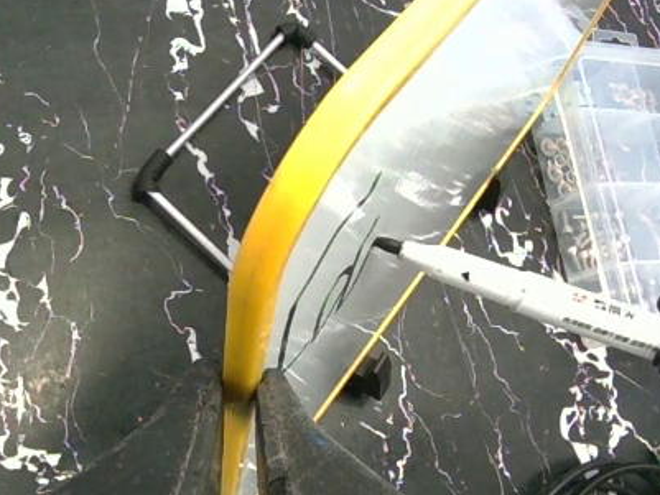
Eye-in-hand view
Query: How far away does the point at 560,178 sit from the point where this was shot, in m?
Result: 0.489 meters
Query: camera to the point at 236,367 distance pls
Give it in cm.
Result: 12.1 centimeters
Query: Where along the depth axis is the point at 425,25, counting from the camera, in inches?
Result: 4.1 inches
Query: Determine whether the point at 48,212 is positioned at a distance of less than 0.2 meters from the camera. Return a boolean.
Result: false
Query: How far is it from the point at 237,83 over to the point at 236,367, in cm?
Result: 31.7 centimeters
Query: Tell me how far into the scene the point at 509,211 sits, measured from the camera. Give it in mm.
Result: 478 millimeters
